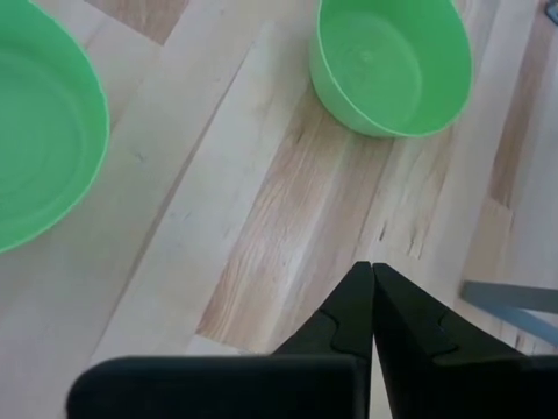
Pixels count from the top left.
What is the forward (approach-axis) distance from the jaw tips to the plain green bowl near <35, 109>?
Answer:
Roughly 4 inches
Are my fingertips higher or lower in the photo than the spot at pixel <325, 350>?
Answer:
Higher
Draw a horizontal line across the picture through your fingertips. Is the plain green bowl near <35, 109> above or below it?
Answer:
Above
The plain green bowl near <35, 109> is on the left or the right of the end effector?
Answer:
Left
